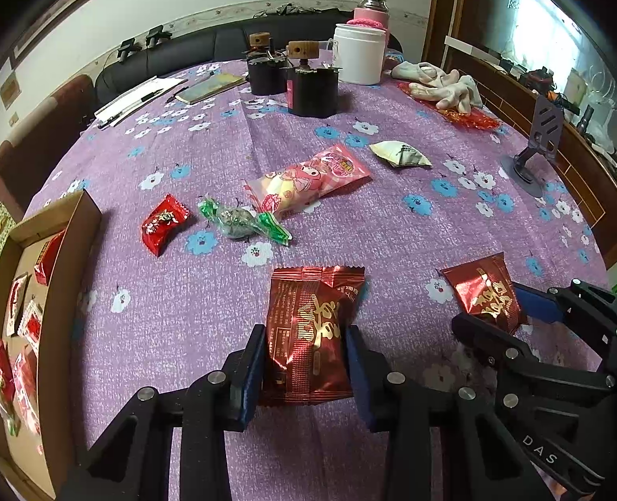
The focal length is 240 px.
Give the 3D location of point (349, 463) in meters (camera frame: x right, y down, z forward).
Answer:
(0.021, 0.106, 0.085)

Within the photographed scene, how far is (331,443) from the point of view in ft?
0.302

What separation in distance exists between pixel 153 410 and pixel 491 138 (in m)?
0.446

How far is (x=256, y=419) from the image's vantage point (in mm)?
99

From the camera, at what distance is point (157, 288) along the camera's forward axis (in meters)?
0.136

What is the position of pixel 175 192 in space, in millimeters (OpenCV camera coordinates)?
(-114, -52, 183)

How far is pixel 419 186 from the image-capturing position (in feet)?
0.613

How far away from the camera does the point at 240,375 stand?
76mm

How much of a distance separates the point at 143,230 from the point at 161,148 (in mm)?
135

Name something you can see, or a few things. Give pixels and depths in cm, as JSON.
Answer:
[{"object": "marshmallow pack", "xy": [309, 181], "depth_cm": 16.4}, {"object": "twisted-wrap sweet", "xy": [241, 224], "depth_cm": 14.6}, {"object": "candy", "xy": [163, 224], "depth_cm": 15.0}]

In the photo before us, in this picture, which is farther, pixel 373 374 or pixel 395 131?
pixel 395 131

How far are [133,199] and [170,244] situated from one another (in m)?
0.082

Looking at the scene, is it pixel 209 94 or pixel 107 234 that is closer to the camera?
pixel 107 234

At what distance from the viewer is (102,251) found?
15.1 cm

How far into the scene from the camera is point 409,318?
0.424 feet

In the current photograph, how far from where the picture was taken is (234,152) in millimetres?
208

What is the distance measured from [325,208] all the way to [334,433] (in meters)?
0.143

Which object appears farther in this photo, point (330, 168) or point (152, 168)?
point (152, 168)
